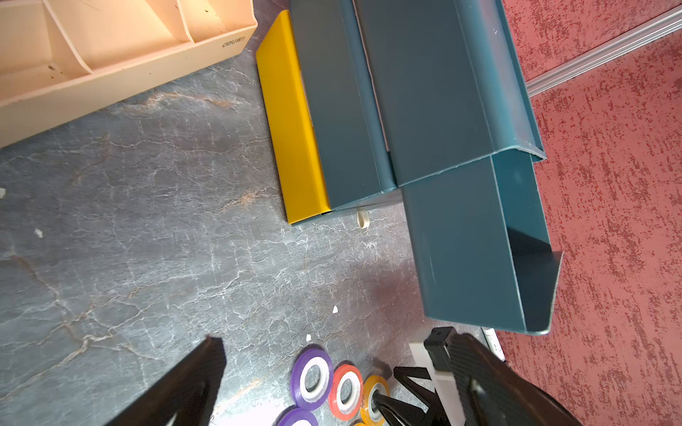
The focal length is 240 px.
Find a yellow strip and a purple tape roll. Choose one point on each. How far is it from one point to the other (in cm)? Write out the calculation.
Yellow strip: pixel (297, 156), depth: about 24.9 cm
Purple tape roll: pixel (309, 400), depth: about 25.4 cm
Gap in the image plane: about 24.2 cm
Depth gap = 25.4 - 24.9 = 0.5 cm
Distance = sqrt(gap in the image plane^2 + depth gap^2) = sqrt(24.2^2 + 0.5^2) = 24.2 cm
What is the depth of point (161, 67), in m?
0.20
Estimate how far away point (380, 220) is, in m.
0.41
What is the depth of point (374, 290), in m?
0.36
